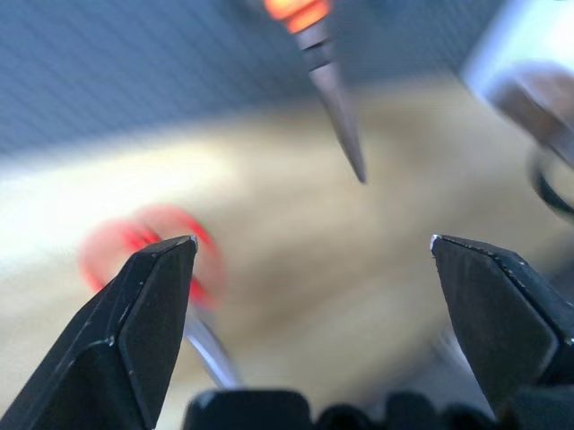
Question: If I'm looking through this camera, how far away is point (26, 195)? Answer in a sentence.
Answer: The distance between the lens and point (26, 195) is 283 mm.

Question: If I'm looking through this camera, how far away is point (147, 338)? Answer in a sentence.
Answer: The distance between the lens and point (147, 338) is 70 mm.

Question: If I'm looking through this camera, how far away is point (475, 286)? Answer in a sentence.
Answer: The distance between the lens and point (475, 286) is 84 mm.

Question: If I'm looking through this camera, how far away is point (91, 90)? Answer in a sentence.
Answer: The distance between the lens and point (91, 90) is 281 mm.

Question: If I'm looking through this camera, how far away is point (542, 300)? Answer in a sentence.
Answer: The distance between the lens and point (542, 300) is 66 mm.

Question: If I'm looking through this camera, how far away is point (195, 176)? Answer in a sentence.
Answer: The distance between the lens and point (195, 176) is 330 mm.

